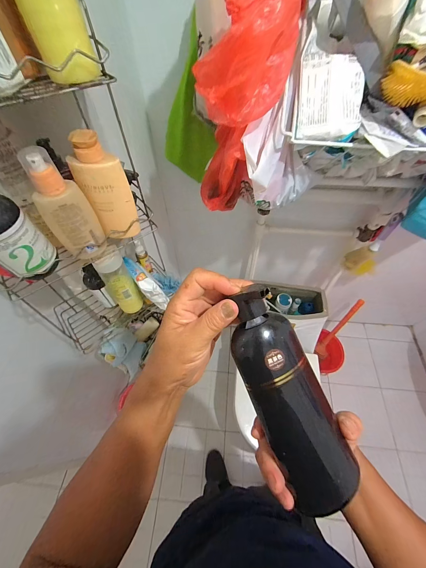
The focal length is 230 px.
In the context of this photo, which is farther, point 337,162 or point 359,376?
point 359,376

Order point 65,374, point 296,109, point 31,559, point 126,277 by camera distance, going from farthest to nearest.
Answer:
point 65,374 > point 126,277 > point 296,109 > point 31,559

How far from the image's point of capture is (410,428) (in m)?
1.32

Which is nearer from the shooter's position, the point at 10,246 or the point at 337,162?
the point at 10,246

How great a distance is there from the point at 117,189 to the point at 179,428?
1330 millimetres

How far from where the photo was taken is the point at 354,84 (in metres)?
0.33

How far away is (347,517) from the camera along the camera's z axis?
0.979 feet

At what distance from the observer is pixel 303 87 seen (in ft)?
1.10

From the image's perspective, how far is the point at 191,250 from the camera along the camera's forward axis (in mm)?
1385

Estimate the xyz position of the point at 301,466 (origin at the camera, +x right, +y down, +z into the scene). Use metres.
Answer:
(0.094, 0.193, 0.243)

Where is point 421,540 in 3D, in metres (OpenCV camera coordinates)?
(0.230, 0.283, 0.254)

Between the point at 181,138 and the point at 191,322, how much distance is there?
57.8 cm

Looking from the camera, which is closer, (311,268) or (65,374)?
(65,374)

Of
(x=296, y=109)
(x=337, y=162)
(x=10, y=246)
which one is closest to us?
(x=10, y=246)

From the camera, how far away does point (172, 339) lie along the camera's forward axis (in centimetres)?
22.8

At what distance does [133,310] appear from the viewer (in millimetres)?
613

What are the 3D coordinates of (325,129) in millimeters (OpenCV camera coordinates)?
(167, -228, 341)

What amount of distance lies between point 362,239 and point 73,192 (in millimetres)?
965

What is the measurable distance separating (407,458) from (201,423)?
1.14m

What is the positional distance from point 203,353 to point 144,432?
114 millimetres

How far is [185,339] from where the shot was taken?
22.5 cm

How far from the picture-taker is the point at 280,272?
4.035ft
